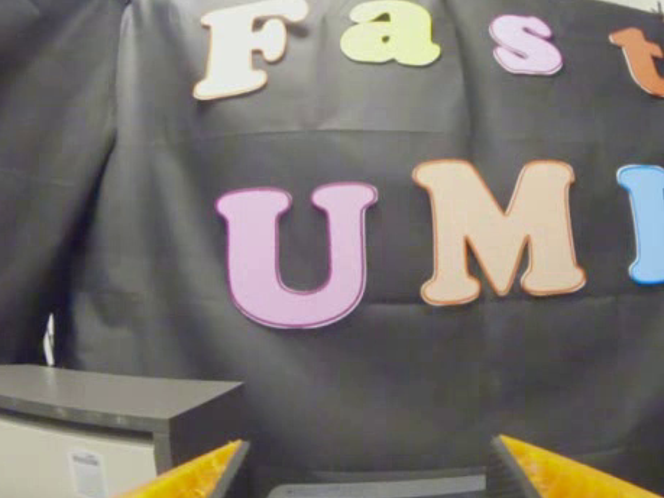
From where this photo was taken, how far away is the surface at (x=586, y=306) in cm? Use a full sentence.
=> The estimated depth of the surface at (x=586, y=306) from the camera is 90.0 centimeters.
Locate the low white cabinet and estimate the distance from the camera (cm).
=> (x=31, y=459), 33.6 centimeters
